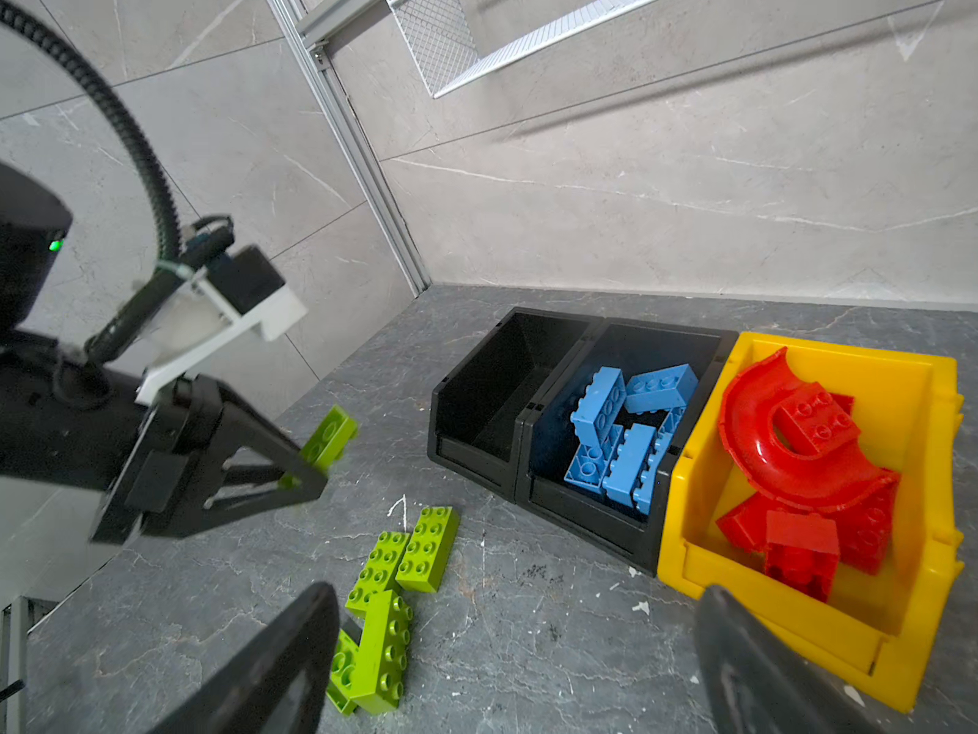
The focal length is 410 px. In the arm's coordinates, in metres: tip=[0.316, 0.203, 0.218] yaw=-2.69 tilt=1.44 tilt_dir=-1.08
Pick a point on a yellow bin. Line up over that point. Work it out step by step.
Yellow bin: at (897, 406)
Going straight down, the gripper lands: below the picture
Error right in the picture ≈ 0.220 m
Error up in the picture ≈ 0.158 m
Picture right, in the arm's axes = (cos(yaw), sin(yaw)) = (cos(-2.69), sin(-2.69)) = (-0.900, -0.436)
Picture up, in the arm's axes = (-sin(yaw), cos(yaw)) = (0.436, -0.900)
Move = error right × picture right + error up × picture up = 0.220 × (-0.900, -0.436) + 0.158 × (0.436, -0.900) = (-0.129, -0.238) m
Target = tip + move = (0.316, 0.203) + (-0.129, -0.238) = (0.187, -0.035) m
Distance to move = √((-0.129)² + (-0.238)²) = 0.271 m
Lined up to begin with (within 0.02 m)? 0.271 ≥ 0.02, so no
